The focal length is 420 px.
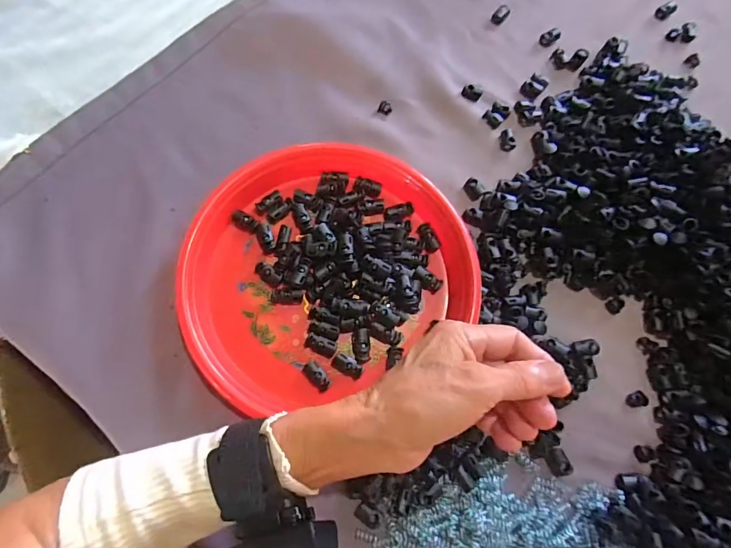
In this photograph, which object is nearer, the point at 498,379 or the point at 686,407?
the point at 498,379

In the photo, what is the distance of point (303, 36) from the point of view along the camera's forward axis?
45.4 cm

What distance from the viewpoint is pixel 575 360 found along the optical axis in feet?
1.268

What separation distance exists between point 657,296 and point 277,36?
45.0 cm

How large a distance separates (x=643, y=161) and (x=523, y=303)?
17.6cm

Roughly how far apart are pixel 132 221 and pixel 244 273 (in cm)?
12.3

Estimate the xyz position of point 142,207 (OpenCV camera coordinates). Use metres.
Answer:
(-0.219, -0.065, 0.393)

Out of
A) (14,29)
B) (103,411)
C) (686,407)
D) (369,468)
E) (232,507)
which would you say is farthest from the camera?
(14,29)

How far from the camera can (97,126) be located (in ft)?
1.336

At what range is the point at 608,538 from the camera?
1.126 ft

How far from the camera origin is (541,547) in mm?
341

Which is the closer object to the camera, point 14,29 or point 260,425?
point 260,425

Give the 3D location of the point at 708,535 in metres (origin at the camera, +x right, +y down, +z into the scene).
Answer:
(0.246, 0.190, 0.335)

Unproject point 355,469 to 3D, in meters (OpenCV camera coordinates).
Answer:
(-0.006, 0.108, 0.234)

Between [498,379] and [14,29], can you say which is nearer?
[498,379]

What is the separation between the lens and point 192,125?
1.360ft

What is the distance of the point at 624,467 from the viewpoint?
14.63 inches

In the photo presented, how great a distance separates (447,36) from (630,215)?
0.888 ft

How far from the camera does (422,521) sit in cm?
33.7

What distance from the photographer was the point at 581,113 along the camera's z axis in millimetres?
456

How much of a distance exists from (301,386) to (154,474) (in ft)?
0.476

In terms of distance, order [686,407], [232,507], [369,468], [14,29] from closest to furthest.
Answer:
[232,507], [369,468], [686,407], [14,29]

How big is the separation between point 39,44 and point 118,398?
0.405m
